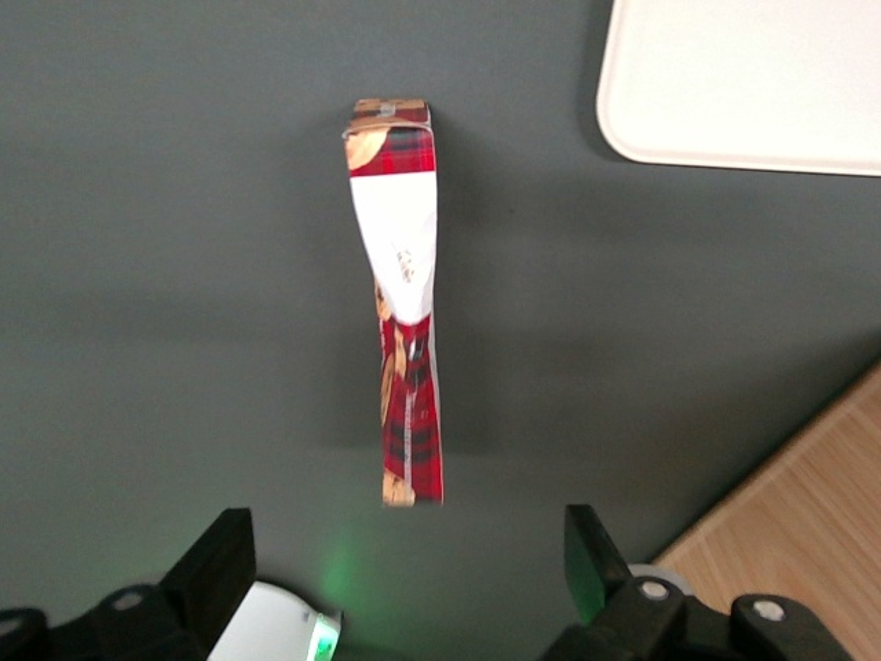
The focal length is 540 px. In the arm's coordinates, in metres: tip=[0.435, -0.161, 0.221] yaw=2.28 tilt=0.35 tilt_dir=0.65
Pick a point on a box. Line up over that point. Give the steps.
Box: pixel (408, 305)
Where the gripper would land: (423, 318)
Gap right in the image ≈ -0.008 m
Gap up in the image ≈ 0.008 m
Image right, in the arm's axes = (cos(yaw), sin(yaw)) = (cos(2.28), sin(2.28)) = (-0.651, 0.759)
Image up, in the arm's axes = (-sin(yaw), cos(yaw)) = (-0.759, -0.651)
Move = gap right * image right + gap up * image up = -0.008 * (-0.651, 0.759) + 0.008 * (-0.759, -0.651) = (-0.001, -0.011) m
Target = tip + move = (0.435, -0.161) + (-0.001, -0.011) = (0.434, -0.172) m
Distance to move = sqrt((-0.001)^2 + (-0.011)^2) = 0.011 m
Lined up before the move (within 0.02 m)? 0.011 < 0.02, so yes
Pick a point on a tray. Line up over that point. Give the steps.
Tray: pixel (744, 83)
Where the gripper would land: (423, 318)
Gap right in the image ≈ 0.180 m
Gap up in the image ≈ 0.101 m
Image right, in the arm's axes = (cos(yaw), sin(yaw)) = (cos(2.28), sin(2.28)) = (-0.651, 0.759)
Image up, in the arm's axes = (-sin(yaw), cos(yaw)) = (-0.759, -0.651)
Move = gap right * image right + gap up * image up = 0.180 * (-0.651, 0.759) + 0.101 * (-0.759, -0.651) = (-0.194, 0.071) m
Target = tip + move = (0.435, -0.161) + (-0.194, 0.071) = (0.241, -0.090) m
Distance to move = sqrt((-0.194)^2 + 0.071^2) = 0.207 m
Lined up before the move (within 0.02 m)? 0.207 >= 0.02, so no
